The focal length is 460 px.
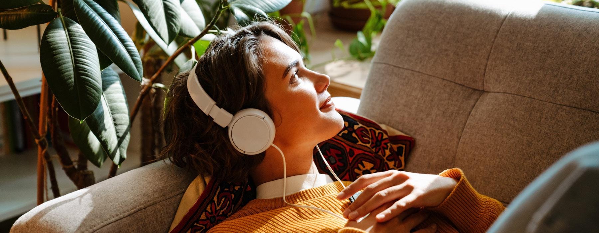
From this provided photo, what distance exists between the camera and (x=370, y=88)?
4.55 feet

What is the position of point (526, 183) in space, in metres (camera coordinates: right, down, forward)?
(0.55, 0.16, 1.12)

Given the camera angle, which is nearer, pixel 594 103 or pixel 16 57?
pixel 594 103

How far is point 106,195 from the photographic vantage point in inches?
37.6

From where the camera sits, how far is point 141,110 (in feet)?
5.98

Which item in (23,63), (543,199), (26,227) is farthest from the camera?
(23,63)

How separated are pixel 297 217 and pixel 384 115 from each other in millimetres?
481

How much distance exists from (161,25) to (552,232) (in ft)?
2.79

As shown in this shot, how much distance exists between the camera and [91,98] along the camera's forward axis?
855 mm

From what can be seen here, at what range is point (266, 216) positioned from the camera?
99 cm

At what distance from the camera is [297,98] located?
1.02 meters

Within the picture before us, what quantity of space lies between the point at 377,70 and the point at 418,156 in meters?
0.29

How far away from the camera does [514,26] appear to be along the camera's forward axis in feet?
3.84

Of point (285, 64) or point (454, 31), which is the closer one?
point (285, 64)

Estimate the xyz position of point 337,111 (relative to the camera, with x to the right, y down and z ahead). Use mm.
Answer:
(108, -16, 1299)

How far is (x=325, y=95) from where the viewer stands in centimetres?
107

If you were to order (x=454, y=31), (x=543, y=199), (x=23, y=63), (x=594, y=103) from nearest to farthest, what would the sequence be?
(x=543, y=199)
(x=594, y=103)
(x=454, y=31)
(x=23, y=63)

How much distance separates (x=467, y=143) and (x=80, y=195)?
3.07ft

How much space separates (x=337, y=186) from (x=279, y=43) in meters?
0.37

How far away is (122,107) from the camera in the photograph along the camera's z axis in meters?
1.09

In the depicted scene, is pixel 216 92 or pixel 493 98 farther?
pixel 493 98

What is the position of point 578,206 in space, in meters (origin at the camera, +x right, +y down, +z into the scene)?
(0.21, 0.07, 0.35)

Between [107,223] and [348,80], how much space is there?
4.10 ft
